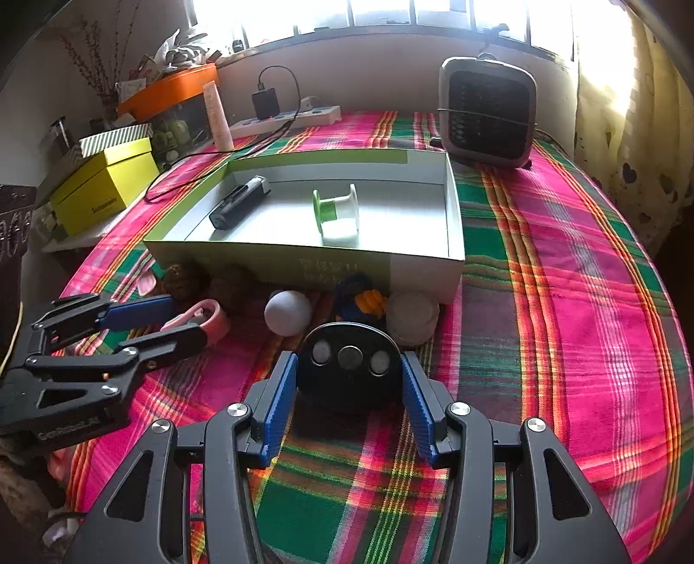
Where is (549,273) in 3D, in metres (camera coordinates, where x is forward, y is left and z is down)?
(0.151, -0.147, -0.013)

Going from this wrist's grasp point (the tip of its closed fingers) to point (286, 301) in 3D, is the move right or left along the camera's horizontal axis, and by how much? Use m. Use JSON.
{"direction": "left", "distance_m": 0.030}

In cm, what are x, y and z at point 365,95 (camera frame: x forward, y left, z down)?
(49.5, -4.6, -45.1)

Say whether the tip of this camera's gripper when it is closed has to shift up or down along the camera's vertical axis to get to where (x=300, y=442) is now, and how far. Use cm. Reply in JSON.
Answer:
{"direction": "down", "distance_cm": 3.3}

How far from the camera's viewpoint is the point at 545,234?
0.177 metres

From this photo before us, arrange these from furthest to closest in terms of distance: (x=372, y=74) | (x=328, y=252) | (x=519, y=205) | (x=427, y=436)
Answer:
(x=372, y=74) → (x=519, y=205) → (x=328, y=252) → (x=427, y=436)

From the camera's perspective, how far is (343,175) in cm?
24.8

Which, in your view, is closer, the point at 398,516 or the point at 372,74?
the point at 398,516

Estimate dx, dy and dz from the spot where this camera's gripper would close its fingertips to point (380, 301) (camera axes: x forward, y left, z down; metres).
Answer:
(0.005, -0.017, -0.031)

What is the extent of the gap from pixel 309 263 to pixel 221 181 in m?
0.197

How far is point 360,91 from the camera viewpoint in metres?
0.491

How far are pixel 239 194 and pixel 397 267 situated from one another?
17.2 centimetres

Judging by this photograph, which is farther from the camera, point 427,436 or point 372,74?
point 372,74

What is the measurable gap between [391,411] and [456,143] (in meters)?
0.292

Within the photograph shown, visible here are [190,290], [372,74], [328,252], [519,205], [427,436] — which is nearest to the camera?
[427,436]

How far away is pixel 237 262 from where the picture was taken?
0.163 m

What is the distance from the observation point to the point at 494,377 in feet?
0.378

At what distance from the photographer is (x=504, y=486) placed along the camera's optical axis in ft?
0.258

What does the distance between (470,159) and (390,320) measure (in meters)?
0.254

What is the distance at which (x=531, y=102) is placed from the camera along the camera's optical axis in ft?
0.587

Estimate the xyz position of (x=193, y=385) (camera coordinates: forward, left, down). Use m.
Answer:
(0.130, 0.088, 0.055)

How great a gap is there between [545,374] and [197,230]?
301mm

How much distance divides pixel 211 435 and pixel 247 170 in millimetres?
280

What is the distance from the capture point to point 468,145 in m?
0.254

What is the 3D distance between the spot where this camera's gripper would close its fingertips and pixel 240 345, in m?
0.064

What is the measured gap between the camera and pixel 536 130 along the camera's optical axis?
0.381m
